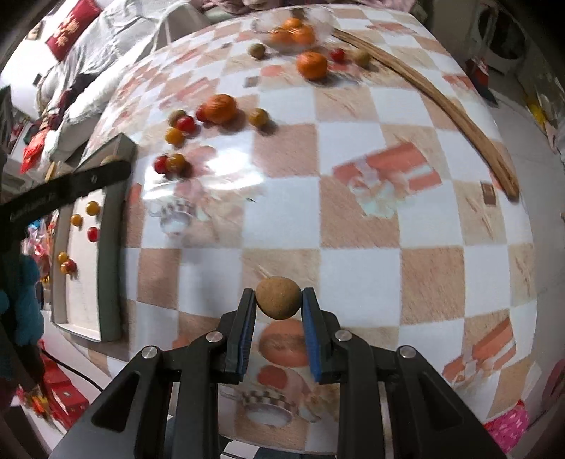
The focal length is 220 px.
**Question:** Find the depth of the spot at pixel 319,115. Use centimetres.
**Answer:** About 19.6 cm

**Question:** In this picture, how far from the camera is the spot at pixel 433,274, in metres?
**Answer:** About 0.143 m

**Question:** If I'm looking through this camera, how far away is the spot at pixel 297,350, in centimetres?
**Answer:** About 15.7 cm

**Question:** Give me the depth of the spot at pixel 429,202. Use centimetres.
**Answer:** About 15.4 cm

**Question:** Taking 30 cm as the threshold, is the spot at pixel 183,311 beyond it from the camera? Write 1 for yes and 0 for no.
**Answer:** 0

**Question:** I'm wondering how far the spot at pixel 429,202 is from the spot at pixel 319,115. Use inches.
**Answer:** About 5.4 in

